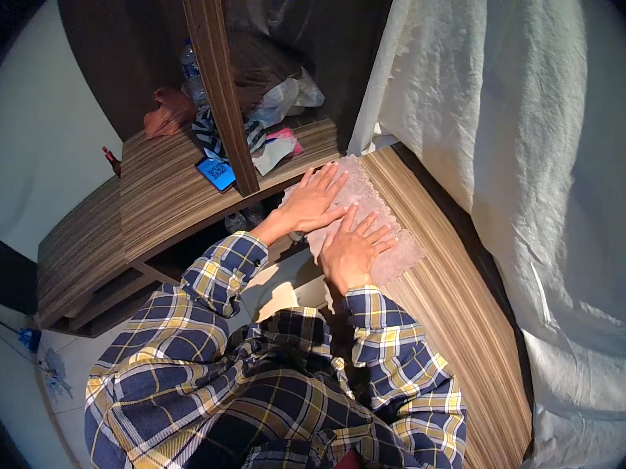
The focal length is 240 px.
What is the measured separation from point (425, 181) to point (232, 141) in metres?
0.419

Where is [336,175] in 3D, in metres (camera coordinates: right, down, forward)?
(0.047, -0.119, 0.475)

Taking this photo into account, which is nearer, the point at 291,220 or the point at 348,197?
the point at 291,220

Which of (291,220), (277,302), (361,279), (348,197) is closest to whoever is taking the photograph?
(361,279)

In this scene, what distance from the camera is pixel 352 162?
49.4cm

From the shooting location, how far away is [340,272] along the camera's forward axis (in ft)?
1.067

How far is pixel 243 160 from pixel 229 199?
6.57 inches

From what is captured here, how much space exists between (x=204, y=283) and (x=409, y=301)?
0.335 meters

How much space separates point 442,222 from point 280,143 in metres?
0.482

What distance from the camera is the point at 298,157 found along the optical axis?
68.3 cm

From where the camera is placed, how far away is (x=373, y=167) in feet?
1.603

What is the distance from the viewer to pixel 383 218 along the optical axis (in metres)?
0.442

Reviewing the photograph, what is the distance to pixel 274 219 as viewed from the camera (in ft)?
1.264

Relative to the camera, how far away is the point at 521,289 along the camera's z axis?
0.293 metres

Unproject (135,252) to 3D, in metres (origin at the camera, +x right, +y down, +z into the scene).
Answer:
(-0.526, 0.047, 0.564)

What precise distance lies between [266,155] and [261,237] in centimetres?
34.9

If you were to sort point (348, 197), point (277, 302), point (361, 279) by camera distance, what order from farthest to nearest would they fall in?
point (277, 302) > point (348, 197) > point (361, 279)

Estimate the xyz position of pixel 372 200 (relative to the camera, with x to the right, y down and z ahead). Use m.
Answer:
(0.116, -0.066, 0.456)

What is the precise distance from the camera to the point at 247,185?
0.577 m

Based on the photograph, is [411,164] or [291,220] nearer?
[291,220]

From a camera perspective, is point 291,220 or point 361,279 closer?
point 361,279

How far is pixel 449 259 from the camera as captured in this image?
410 millimetres

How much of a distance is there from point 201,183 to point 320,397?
63.7 cm
